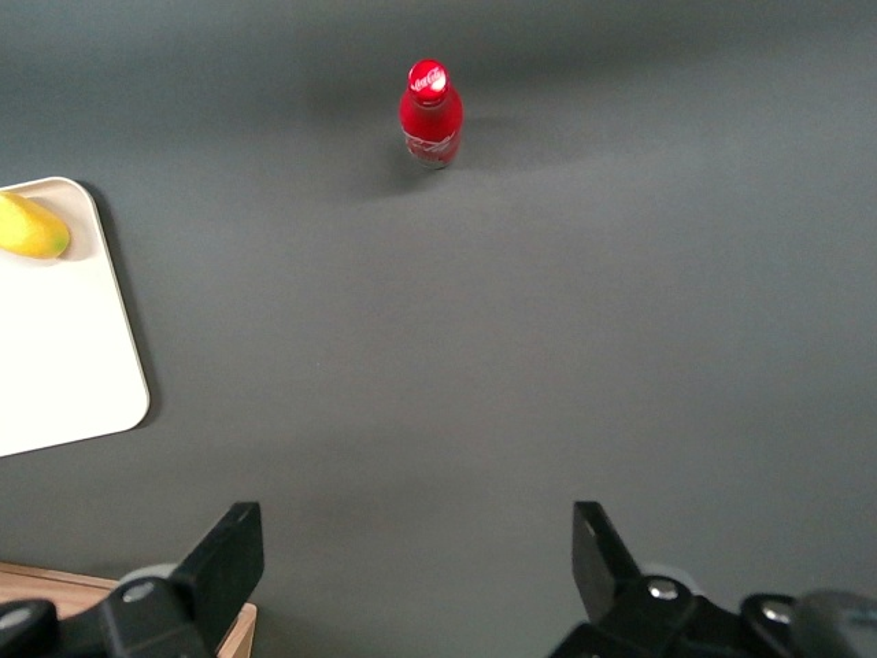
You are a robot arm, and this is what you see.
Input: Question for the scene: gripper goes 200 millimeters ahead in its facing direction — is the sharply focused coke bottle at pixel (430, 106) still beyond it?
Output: Yes
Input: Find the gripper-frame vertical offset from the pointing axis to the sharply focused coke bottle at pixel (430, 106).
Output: Up by 182 millimeters
